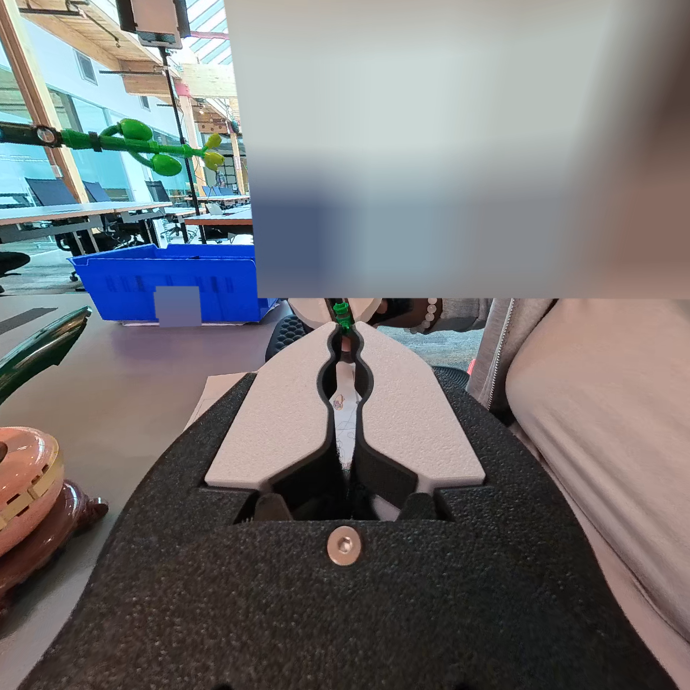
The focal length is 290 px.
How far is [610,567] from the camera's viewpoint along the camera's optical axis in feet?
0.571

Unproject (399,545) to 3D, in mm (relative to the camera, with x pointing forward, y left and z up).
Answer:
(50, -9, -34)

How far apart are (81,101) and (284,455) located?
729.4cm

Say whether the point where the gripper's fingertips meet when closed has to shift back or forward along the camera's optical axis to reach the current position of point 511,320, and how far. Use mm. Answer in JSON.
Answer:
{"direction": "forward", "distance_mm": 104}

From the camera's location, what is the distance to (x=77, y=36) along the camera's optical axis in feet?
14.423

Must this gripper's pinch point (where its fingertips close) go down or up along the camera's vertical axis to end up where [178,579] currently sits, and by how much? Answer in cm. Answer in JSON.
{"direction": "down", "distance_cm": 4.6}

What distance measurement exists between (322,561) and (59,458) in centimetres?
21.2

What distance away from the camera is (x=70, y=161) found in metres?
3.386

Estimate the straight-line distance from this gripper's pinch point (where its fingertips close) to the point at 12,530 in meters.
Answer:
0.196

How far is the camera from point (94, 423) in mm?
283

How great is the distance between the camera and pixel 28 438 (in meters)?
0.169

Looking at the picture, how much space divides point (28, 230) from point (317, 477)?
9.064ft

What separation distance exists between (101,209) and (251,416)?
132.18 inches

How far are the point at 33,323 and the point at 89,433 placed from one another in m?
0.401

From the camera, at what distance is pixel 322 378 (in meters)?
0.094

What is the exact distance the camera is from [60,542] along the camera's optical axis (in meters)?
0.168

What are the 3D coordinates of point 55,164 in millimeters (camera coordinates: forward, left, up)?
(3331, 3335, 2074)

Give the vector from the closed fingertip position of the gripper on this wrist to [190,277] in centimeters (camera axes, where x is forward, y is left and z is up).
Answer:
(30.0, 23.7, 9.5)

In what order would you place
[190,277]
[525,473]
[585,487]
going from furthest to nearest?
1. [190,277]
2. [585,487]
3. [525,473]

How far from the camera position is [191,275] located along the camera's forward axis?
1.450 feet

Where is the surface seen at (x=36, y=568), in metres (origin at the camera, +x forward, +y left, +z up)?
(0.157, 0.168, -0.121)

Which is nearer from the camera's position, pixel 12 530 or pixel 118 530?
pixel 118 530

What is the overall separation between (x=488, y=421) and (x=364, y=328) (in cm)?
5.8

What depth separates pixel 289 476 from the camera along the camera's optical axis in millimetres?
65

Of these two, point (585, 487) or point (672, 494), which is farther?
point (585, 487)

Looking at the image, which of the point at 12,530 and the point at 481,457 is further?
the point at 12,530

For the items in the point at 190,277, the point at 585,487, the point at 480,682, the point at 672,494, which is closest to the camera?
the point at 480,682
